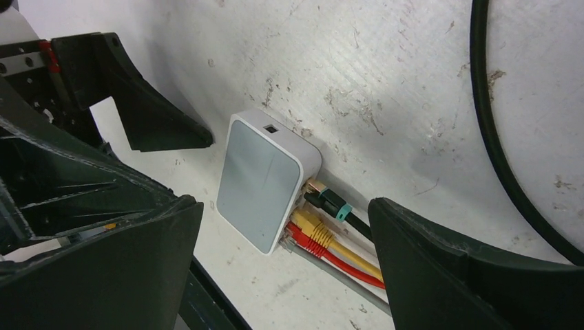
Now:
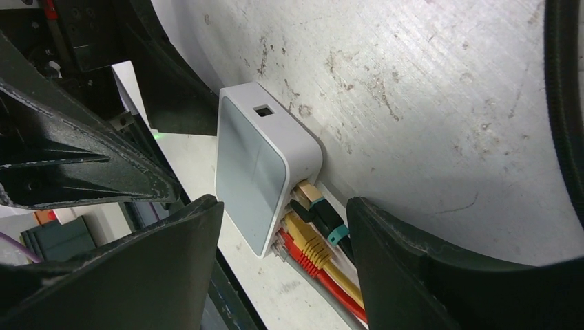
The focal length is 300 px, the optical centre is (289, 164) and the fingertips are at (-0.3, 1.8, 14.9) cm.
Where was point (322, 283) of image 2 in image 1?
[327, 262]
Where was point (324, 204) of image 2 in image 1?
[330, 192]
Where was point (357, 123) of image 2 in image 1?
[351, 139]
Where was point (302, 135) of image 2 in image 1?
[308, 145]
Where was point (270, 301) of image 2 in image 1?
[264, 307]
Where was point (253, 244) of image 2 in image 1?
[261, 243]
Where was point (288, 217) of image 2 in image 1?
[295, 211]
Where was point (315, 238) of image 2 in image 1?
[321, 223]
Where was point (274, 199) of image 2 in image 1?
[286, 197]
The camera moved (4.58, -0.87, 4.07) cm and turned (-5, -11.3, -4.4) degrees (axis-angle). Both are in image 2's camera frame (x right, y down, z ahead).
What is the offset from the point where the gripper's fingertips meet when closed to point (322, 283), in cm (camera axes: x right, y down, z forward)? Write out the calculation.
Match in image 1: (327, 262)
Lens distortion: small
Corrected for the turn = (327, 262) rotated by (5, 11.3, 4.4) degrees = (381, 242)
Parallax in x = 381 - 322 = 59 px
Pixels from centre = 381 - 289 = 92 px
Depth = (focal length × move right - pixels from centre × move ahead) / parallax = (300 × 4.58 - 92 × 4.07) / 59 = (1374 - 374.44) / 59 = 999.56 / 59 = 16.9 cm
Right of the camera = (x - centre x) × depth / focal length = (322 - 289) × 16.9 / 300 = 1.9 cm
Down from the camera = (y - centre y) × depth / focal length = (283 - 164) × 16.9 / 300 = 6.7 cm
Offset = (right, down, depth) - fingertips = (1.9, 6.7, 16.9) - (-0.3, 1.8, 14.9) = (2.2, 4.9, 2.0) cm
Between the fingers? no
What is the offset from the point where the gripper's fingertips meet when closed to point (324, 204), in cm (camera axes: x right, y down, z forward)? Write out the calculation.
Match in image 1: (330, 192)
Lens distortion: small
Corrected for the turn = (330, 192) rotated by (5, 11.3, 4.4) degrees = (391, 172)
Parallax in x = 391 - 324 = 67 px
Pixels from centre = 391 - 289 = 102 px
Depth = (focal length × move right - pixels from centre × move ahead) / parallax = (300 × 4.58 - 102 × 4.07) / 67 = (1374 - 415.14) / 67 = 958.86 / 67 = 14.3 cm
Right of the camera = (x - centre x) × depth / focal length = (324 - 289) × 14.3 / 300 = 1.7 cm
Down from the camera = (y - centre y) × depth / focal length = (204 - 164) × 14.3 / 300 = 1.9 cm
Offset = (right, down, depth) - fingertips = (1.7, 1.9, 14.3) - (-0.3, 1.8, 14.9) = (2.0, 0.1, -0.6) cm
Between the fingers? yes
